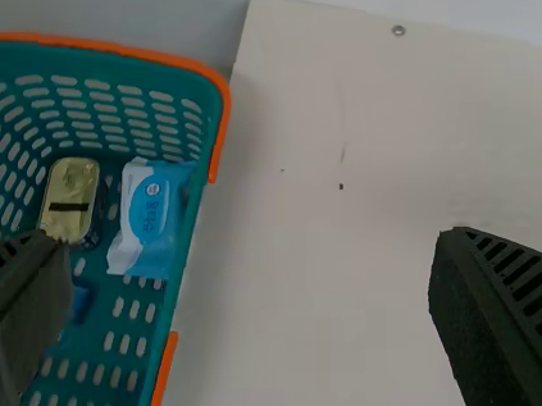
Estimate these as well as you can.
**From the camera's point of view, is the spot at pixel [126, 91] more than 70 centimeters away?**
No.

